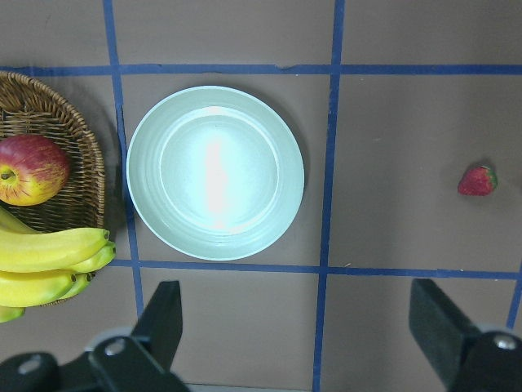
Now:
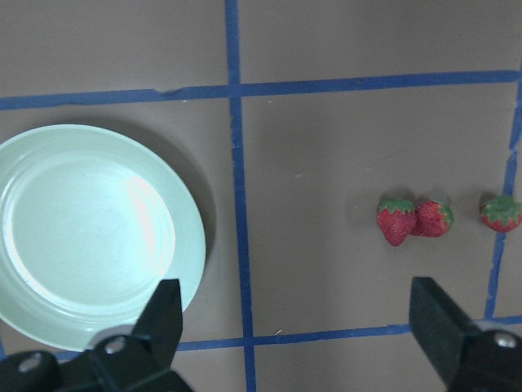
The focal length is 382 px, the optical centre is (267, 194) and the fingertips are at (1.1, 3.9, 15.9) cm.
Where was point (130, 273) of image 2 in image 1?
[244, 203]
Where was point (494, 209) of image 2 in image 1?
out of view
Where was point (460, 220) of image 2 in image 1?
[503, 184]
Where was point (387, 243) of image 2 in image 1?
[442, 197]
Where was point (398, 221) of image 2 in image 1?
[452, 180]
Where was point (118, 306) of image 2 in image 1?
[236, 228]
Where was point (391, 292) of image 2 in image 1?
[441, 241]
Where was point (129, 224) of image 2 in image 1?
[247, 166]
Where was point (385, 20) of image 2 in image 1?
[461, 20]
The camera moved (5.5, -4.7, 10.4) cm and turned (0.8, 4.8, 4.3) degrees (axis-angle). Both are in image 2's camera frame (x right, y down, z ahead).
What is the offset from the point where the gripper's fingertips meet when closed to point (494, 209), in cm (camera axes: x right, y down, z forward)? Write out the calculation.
Match in image 1: out of view, so can't triangulate
Estimated depth ~ 32.3 cm
Right of the camera = (x - centre x) * depth / focal length = (494 - 267) * 32.3 / 382 = 19.2 cm
Down from the camera = (y - centre y) * depth / focal length = (209 - 194) * 32.3 / 382 = 1.3 cm
From the fingertips = (right, down, depth) - fingertips = (19.2, 1.3, 32.3) - (1.1, 3.9, 15.9) = (18.1, -2.6, 16.4) cm
Is that point where the fingertips would close? no
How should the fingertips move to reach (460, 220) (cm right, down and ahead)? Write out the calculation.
Match in image 1: (503, 184)
Lens distortion: small
Corrected for the turn = (503, 184) rotated by (-0.8, -4.8, -4.3) degrees = (460, 174)
Shift in y = 174 - 220 = -46 px
Pixels from centre = 174 - 194 = -20 px
Depth = (focal length * move down - pixels from centre * move ahead) / shift = (382 * (-4.7) - (-20) * 10.4) / (-46) = (-1795.4 - (-208)) / (-46) = -1587.4 / (-46) = 34.5 cm
Right of the camera = (x - centre x) * depth / focal length = (460 - 267) * 34.5 / 382 = 17.4 cm
Down from the camera = (y - centre y) * depth / focal length = (220 - 194) * 34.5 / 382 = 2.3 cm
From the fingertips = (right, down, depth) - fingertips = (17.4, 2.3, 34.5) - (1.1, 3.9, 15.9) = (16.3, -1.6, 18.6) cm
Is that point where the fingertips would close? no
